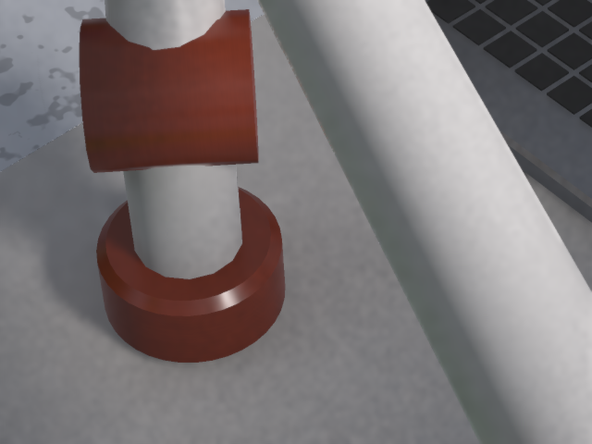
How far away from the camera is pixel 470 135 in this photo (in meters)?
0.516

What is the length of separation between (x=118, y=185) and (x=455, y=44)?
0.156 metres

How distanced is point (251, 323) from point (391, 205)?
0.256m

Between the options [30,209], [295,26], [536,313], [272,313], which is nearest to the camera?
[536,313]

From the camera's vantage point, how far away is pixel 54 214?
2.713 feet

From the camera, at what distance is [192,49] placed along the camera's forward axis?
27.10 inches

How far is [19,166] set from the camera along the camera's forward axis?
847 mm

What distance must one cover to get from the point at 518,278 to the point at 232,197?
0.870 feet

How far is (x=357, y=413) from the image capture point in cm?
75.2

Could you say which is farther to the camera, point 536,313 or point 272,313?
point 272,313

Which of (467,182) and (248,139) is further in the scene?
(248,139)

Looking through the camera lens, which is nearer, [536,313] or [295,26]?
[536,313]

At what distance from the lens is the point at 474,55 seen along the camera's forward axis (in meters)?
0.864

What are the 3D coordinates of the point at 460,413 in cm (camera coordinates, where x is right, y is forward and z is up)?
(6.0, 74.9, -7.1)

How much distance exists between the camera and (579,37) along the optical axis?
86.7 centimetres

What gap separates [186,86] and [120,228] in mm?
103

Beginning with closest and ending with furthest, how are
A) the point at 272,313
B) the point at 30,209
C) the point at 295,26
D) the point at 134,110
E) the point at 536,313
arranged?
the point at 536,313 < the point at 295,26 < the point at 134,110 < the point at 272,313 < the point at 30,209

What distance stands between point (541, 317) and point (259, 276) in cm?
28.4

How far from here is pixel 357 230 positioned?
0.814 meters

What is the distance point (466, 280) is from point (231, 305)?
26.6cm

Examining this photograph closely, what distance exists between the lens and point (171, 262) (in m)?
0.748

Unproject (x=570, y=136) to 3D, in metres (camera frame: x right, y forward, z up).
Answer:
(0.111, 0.828, 0.035)

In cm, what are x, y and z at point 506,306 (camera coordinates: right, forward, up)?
(5.0, 48.3, -2.0)
